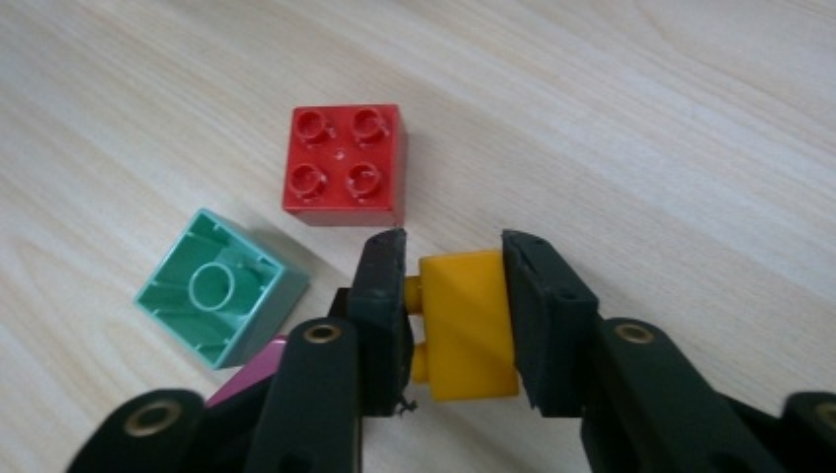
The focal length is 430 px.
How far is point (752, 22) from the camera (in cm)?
13.3
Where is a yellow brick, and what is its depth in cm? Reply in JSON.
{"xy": [464, 320], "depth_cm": 9.1}
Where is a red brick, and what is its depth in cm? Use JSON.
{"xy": [342, 164], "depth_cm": 11.9}
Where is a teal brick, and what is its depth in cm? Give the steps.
Pixel: (217, 288)
Edges: (185, 344), (257, 242)
Size in pixels = sqrt((257 - 185)^2 + (344 - 242)^2) = 125 px
Actual size: about 3.3 cm
Distance from the camera = focal length * actual size / size in pixels = 430 * 3.3 / 125 = 11.4 cm
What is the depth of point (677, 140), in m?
0.128
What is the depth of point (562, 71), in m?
0.138
